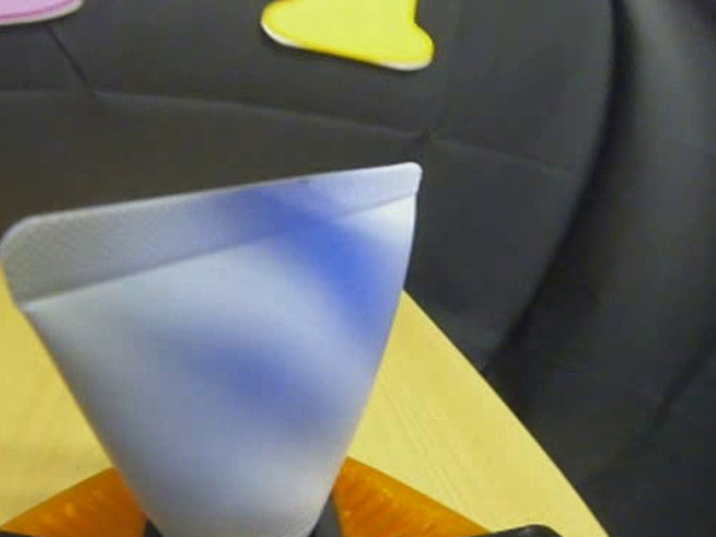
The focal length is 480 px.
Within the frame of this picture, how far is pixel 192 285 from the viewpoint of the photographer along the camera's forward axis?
48 millimetres

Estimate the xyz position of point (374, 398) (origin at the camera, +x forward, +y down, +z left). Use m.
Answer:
(0.313, 0.101, -0.015)

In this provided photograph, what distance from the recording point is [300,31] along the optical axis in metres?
0.36

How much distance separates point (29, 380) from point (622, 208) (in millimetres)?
646

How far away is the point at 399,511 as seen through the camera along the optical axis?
0.326 feet

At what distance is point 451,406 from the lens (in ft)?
1.05

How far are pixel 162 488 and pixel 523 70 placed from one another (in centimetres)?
53.3

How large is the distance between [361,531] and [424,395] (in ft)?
0.81

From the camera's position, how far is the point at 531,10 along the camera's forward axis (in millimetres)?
427

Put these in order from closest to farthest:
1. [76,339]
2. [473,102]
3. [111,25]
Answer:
[76,339], [111,25], [473,102]

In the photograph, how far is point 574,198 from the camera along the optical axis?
55.7 cm

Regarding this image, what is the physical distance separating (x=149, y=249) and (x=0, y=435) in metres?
0.24

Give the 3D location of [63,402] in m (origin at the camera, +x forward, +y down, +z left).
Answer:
(0.224, 0.092, 0.170)

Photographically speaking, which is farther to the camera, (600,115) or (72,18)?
(600,115)

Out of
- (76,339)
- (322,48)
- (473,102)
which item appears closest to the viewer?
(76,339)

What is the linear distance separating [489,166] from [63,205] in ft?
1.45

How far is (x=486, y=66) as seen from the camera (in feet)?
1.43

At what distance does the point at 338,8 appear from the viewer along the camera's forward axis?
14.17 inches

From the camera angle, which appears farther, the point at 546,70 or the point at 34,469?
the point at 546,70

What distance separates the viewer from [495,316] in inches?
23.88

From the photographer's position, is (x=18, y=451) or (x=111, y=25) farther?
(x=111, y=25)

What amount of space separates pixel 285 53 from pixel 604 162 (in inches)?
16.88

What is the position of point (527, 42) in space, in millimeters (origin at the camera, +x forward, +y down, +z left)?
(441, -278, -206)
